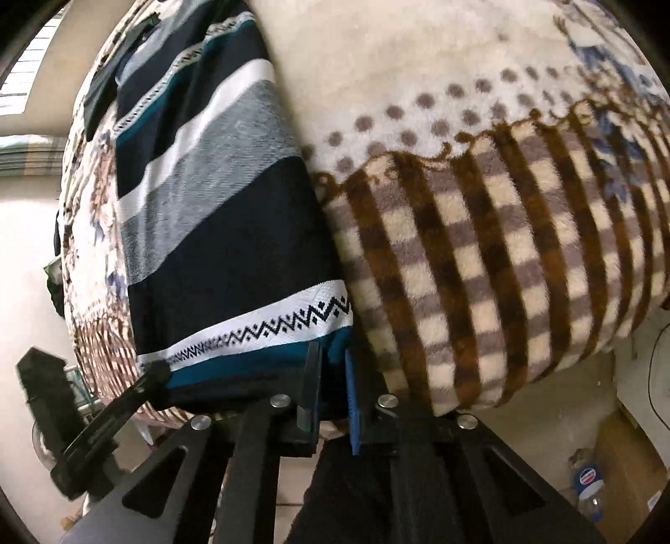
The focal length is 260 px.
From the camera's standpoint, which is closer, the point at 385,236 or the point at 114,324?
the point at 385,236

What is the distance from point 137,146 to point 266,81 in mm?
185

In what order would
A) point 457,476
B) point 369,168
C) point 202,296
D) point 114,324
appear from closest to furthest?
point 457,476, point 369,168, point 202,296, point 114,324

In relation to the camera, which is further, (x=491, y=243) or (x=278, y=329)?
(x=278, y=329)

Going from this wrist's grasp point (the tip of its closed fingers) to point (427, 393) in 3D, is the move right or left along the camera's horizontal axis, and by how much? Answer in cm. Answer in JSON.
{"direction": "right", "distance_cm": 5.7}

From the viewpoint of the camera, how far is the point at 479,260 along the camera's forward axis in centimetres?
11.8

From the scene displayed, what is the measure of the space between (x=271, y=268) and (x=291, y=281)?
1.7 centimetres

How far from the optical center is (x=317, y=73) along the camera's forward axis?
0.450 ft

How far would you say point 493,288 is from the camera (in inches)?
4.59

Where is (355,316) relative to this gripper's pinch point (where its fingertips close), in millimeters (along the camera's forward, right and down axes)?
(21, 13, -17)

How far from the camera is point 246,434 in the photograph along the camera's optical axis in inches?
2.46

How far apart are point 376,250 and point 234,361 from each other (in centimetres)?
11.9

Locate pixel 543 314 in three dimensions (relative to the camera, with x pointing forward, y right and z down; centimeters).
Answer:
(10.5, 11.6, 1.7)

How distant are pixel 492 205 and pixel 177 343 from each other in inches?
9.97

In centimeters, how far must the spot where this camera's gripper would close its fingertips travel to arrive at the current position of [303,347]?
1.9

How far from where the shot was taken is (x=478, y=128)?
10.6 centimetres

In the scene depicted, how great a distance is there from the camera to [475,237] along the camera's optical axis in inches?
4.62

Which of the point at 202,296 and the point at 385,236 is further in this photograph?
the point at 202,296

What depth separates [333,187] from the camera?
0.476ft

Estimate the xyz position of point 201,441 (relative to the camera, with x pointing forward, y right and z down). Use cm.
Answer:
(5.8, -3.8, 4.7)

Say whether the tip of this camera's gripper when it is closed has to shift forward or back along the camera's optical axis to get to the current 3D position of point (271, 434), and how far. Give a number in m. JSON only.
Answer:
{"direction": "back", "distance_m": 0.064}

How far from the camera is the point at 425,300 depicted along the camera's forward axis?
0.133m

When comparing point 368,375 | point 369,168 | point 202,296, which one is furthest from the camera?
point 202,296

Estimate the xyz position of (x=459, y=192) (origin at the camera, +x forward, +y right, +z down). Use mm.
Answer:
(117, 67, -47)

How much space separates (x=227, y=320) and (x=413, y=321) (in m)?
0.119

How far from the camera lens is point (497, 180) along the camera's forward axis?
4.22 inches

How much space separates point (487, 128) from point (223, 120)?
17.5 cm
